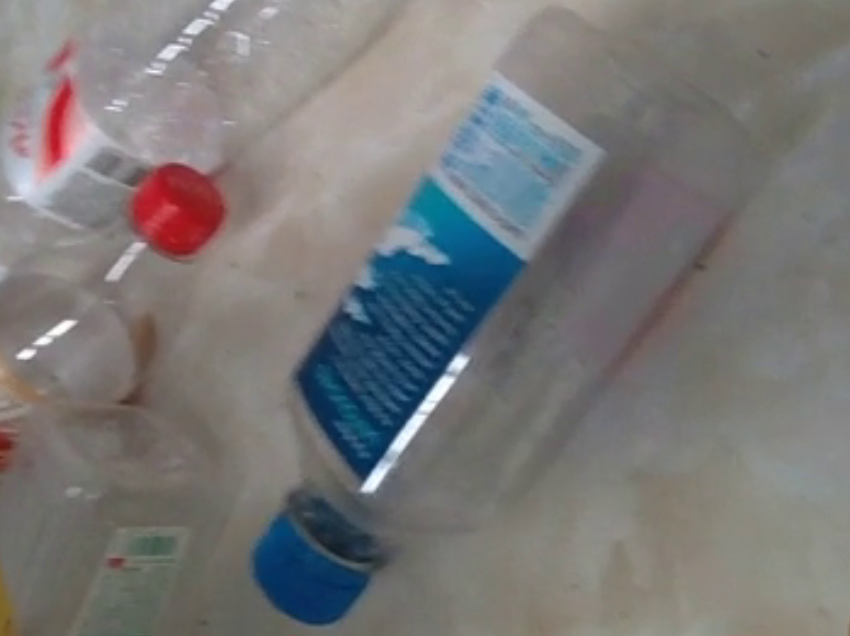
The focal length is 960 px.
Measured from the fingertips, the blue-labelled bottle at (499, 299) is 4.3 inches away.
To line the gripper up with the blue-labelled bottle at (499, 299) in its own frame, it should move 0.6 inches right and 1.0 inches down.
